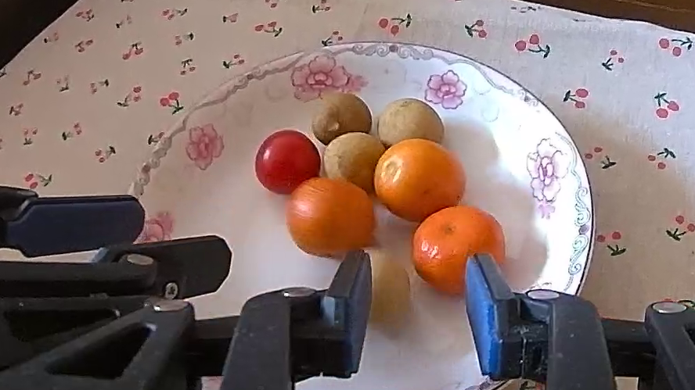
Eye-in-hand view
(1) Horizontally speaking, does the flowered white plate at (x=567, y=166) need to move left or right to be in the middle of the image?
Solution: left
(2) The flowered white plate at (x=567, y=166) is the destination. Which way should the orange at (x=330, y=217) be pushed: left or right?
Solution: right
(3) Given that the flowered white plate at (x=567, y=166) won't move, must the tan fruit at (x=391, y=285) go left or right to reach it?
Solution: right
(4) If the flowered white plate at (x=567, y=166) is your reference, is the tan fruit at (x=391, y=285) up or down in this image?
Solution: down
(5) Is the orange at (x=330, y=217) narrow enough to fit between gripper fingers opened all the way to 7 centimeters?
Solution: yep
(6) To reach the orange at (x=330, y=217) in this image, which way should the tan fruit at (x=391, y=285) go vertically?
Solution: up
